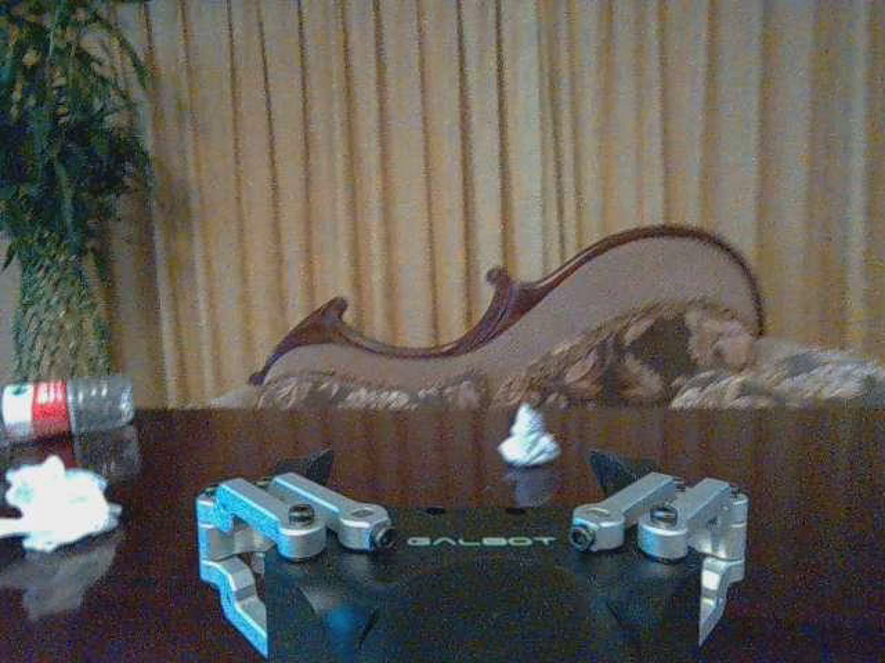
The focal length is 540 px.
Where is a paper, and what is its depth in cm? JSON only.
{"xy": [54, 499], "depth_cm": 34.9}
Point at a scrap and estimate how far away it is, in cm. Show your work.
Pixel: (528, 437)
Opposite edges: (499, 453), (545, 428)
Size in pixels = sqrt((545 - 499)**2 + (453 - 428)**2) = 52 px
Actual size ~ 4.5 cm
Distance = focal length * actual size / size in pixels = 540 * 4.5 / 52 = 46.7 cm
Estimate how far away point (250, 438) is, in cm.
55.4
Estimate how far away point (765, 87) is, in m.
2.063
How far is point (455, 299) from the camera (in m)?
2.344
